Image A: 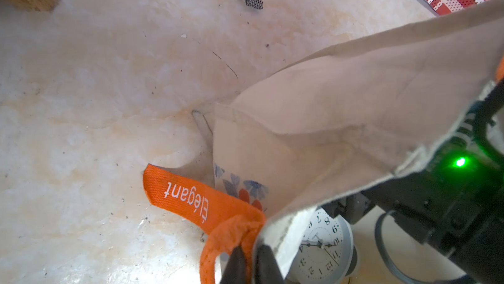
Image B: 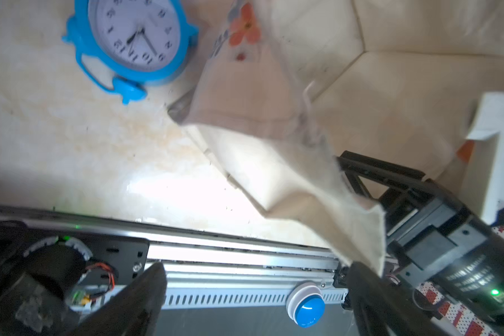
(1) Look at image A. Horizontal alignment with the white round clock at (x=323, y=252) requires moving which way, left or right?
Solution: right
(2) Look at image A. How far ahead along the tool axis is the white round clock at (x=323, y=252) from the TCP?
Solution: 13.0 cm
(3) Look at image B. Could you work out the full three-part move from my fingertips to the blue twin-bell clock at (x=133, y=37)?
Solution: left 14.1 cm, then up 11.3 cm, then forward 19.3 cm
